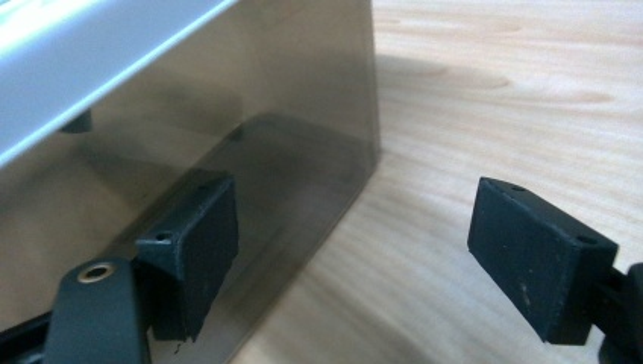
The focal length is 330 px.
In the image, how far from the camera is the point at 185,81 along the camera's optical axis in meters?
0.08

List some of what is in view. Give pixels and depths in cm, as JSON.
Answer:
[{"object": "smoky wall", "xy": [250, 99], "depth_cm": 9.1}]

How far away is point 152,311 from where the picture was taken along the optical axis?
0.215 ft

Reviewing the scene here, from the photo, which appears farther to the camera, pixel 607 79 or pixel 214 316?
pixel 607 79

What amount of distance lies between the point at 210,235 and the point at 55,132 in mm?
36

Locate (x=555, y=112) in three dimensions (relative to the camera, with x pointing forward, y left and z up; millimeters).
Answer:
(179, -128, 38)

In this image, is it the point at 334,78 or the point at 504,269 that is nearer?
the point at 504,269

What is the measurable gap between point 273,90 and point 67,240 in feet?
0.20

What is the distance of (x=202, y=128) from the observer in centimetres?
8.3

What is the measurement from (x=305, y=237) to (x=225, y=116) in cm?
8.2

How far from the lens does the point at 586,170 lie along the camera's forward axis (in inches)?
5.98

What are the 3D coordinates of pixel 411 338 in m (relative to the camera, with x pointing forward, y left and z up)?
(0.127, -0.035, -0.061)

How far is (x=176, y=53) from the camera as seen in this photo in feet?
0.24

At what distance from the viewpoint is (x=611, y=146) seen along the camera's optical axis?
6.14 inches

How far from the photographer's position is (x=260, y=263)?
12.3 cm

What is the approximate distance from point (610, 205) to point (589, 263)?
0.10m

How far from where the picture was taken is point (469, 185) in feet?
0.54

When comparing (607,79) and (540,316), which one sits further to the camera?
(607,79)
